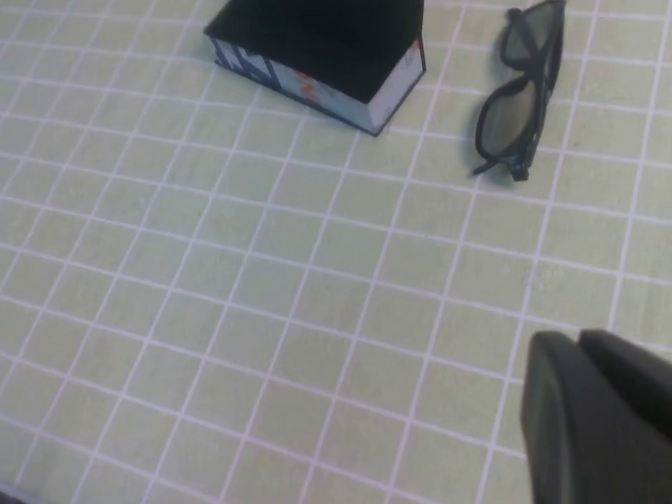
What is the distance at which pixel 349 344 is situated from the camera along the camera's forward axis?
0.41m

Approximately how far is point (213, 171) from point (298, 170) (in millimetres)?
69

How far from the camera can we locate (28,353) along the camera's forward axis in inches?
18.25

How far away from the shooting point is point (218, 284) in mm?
450

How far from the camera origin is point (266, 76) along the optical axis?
50.1 cm

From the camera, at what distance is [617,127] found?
0.43 meters

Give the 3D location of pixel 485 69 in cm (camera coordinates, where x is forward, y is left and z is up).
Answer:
(47.0, -11.1, 14.4)

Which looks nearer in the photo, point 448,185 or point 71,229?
point 448,185

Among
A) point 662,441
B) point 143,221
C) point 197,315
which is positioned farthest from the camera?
point 143,221

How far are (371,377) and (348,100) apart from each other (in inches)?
7.75

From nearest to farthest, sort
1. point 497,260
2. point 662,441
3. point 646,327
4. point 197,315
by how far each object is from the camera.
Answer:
1. point 662,441
2. point 646,327
3. point 497,260
4. point 197,315

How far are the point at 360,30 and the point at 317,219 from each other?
5.56 inches

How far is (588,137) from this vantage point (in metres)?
0.43

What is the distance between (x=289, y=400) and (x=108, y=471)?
12.5 cm

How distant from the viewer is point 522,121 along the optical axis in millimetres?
438

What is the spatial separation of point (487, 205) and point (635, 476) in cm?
36.8

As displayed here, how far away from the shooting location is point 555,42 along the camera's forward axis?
450mm

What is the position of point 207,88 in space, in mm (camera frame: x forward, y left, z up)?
(531, 105, 147)

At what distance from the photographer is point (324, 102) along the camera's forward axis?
47.7 cm

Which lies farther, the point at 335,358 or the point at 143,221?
the point at 143,221

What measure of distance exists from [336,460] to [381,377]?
56 mm

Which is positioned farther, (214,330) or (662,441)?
(214,330)

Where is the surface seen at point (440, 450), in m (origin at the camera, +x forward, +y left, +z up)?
(0.366, -0.061, -0.106)
